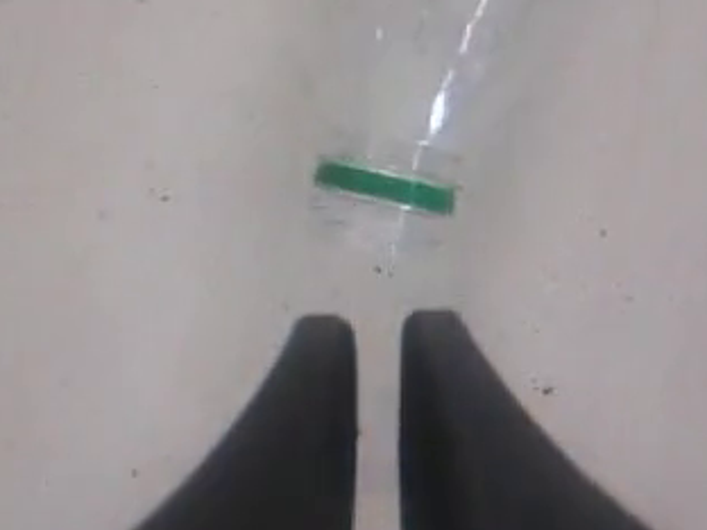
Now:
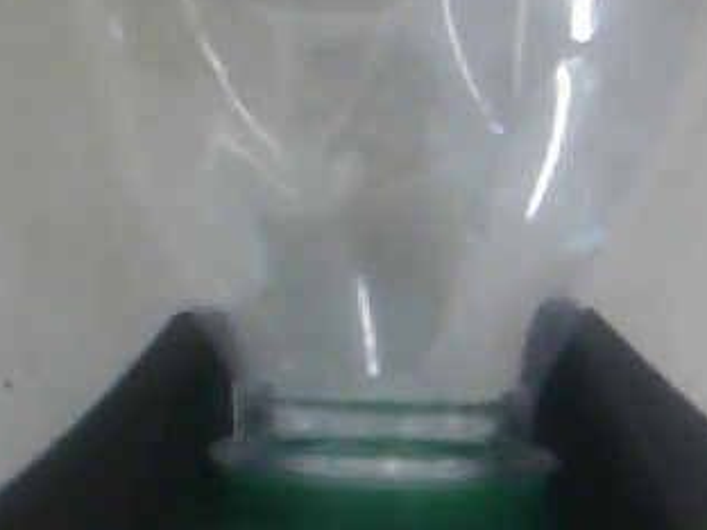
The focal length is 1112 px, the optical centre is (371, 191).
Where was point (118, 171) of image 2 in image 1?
[338, 48]
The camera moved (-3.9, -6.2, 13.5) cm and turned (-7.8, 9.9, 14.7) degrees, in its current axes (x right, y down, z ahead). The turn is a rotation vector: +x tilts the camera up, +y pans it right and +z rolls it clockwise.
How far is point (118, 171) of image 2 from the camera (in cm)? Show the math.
Match in image 1: (338, 48)
Lens distortion: small
Corrected for the turn = (338, 48) rotated by (7.8, -9.9, -14.7) degrees = (84, -74)
Disparity in y = -74 - 171 = -245 px
Pixels from centre = -74 - 191 = -265 px
Depth = (focal length × move down - pixels from centre × move ahead) / disparity = (1112 × (-6.2) - (-265) × 13.5) / (-245) = (-6894.4 - (-3577.5)) / (-245) = -3316.9 / (-245) = 13.5 cm
